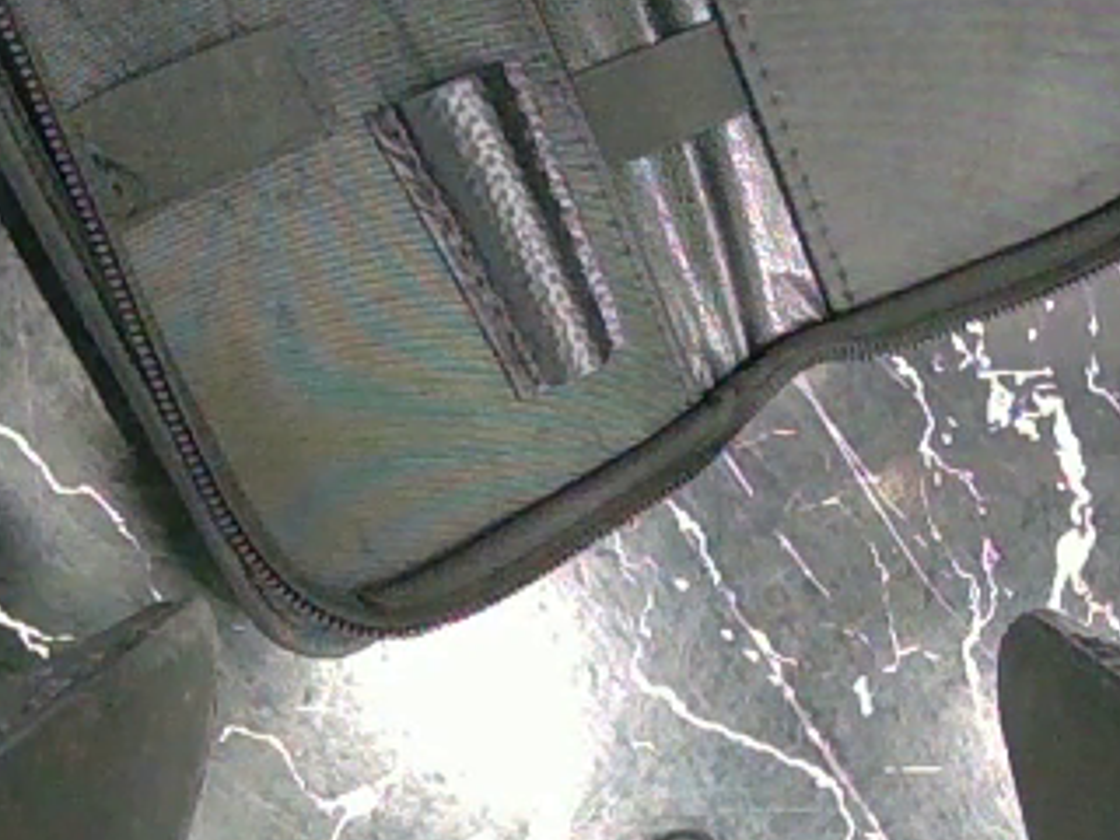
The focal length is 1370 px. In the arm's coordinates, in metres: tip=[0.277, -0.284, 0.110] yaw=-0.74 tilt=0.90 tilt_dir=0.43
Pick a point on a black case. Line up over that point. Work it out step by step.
Black case: at (502, 36)
Spot straight below the gripper: (385, 556)
Gap right in the image ≈ 0.022 m
Gap up in the image ≈ 0.087 m
Image right, in the arm's axes = (cos(yaw), sin(yaw)) = (cos(-0.74), sin(-0.74)) = (0.738, -0.674)
Image up, in the arm's axes = (-sin(yaw), cos(yaw)) = (0.674, 0.738)
Move = gap right * image right + gap up * image up = 0.022 * (0.738, -0.674) + 0.087 * (0.674, 0.738) = (0.075, 0.049) m
Target = tip + move = (0.277, -0.284) + (0.075, 0.049) = (0.352, -0.235) m
Distance to move = sqrt(0.075^2 + 0.049^2) = 0.090 m
Already lined up (within 0.02 m)? 0.090 >= 0.02, so no
